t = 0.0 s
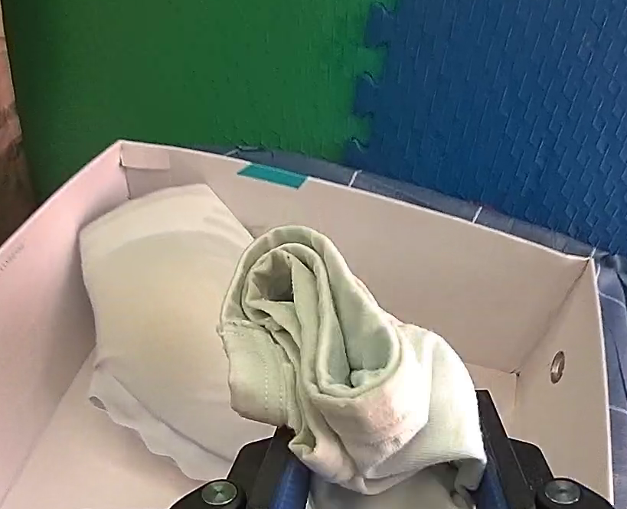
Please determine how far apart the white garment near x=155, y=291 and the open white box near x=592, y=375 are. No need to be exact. 22 cm
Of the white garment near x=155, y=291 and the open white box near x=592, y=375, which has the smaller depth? the open white box
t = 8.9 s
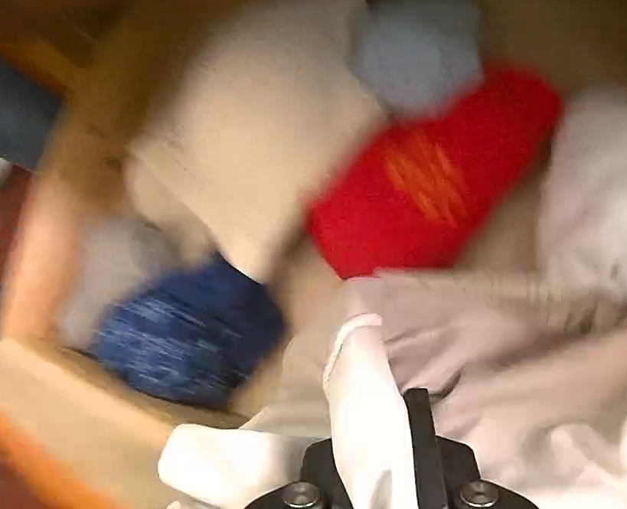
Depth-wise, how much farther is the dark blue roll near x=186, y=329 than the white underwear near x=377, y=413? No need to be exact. 13 cm
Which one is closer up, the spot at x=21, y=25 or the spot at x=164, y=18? the spot at x=21, y=25
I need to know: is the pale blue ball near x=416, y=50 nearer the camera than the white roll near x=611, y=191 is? no
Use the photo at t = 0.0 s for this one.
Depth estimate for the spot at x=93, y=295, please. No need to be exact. 24 cm
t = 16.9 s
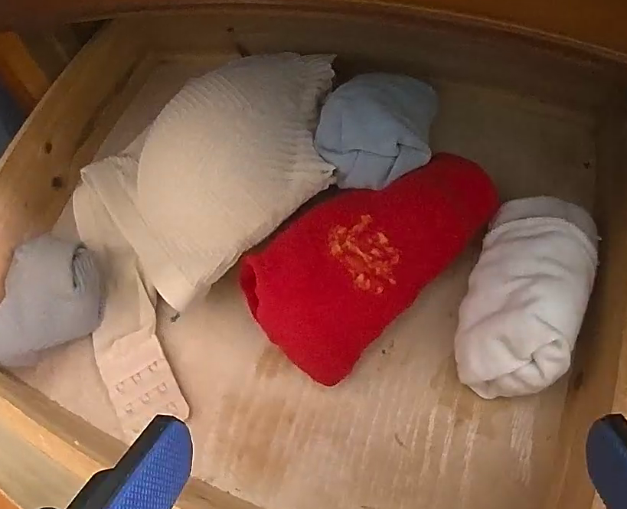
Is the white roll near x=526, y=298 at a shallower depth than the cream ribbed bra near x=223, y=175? yes
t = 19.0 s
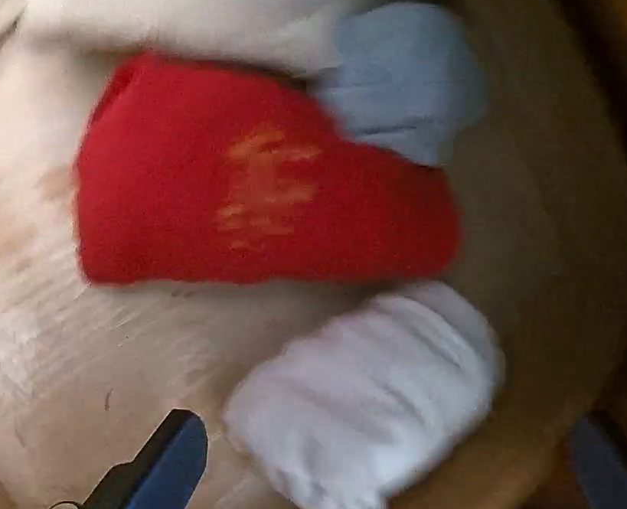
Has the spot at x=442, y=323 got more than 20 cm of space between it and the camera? no
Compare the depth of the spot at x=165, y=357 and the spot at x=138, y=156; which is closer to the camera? the spot at x=138, y=156
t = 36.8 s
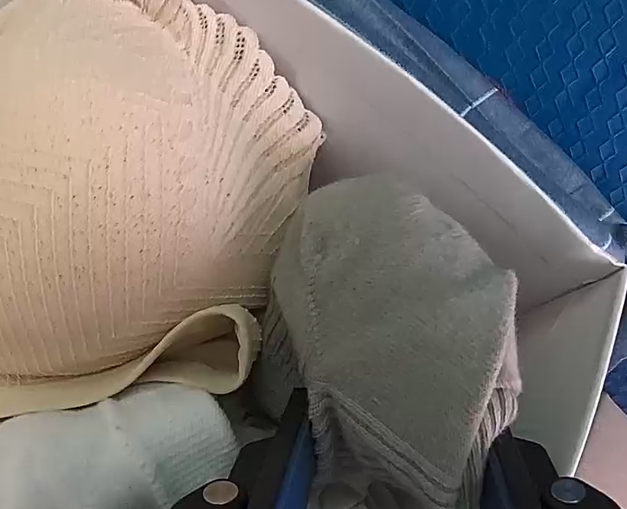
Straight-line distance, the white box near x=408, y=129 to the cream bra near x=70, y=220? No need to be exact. 9 cm
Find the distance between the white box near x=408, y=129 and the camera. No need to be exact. 13 cm
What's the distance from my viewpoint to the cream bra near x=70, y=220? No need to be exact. 10 cm
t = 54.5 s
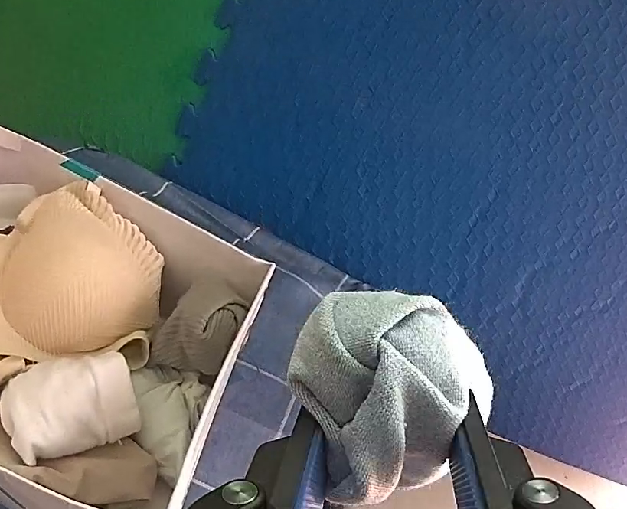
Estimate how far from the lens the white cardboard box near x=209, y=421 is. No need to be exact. 25 cm
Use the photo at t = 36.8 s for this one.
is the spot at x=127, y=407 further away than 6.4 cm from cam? yes
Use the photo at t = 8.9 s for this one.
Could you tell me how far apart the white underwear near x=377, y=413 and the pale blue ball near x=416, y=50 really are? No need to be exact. 16 cm
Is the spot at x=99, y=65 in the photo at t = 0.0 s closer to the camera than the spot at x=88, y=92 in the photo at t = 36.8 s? no
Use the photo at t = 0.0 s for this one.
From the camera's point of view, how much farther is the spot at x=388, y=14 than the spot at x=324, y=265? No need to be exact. 29 cm
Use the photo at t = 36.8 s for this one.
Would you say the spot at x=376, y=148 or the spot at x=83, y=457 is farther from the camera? the spot at x=376, y=148
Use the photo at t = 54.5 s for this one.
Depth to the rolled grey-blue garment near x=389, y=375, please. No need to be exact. 10 cm
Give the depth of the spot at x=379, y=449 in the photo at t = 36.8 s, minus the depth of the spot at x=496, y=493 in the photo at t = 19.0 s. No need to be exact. -3 cm
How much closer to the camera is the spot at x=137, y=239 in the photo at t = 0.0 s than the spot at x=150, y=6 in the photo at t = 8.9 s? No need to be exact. 4 cm
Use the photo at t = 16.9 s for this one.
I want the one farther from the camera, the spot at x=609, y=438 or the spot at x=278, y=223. the spot at x=278, y=223
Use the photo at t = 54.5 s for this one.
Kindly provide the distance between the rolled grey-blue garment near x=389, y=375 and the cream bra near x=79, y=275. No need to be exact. 27 cm
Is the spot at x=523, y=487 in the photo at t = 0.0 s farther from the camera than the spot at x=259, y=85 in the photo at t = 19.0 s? no
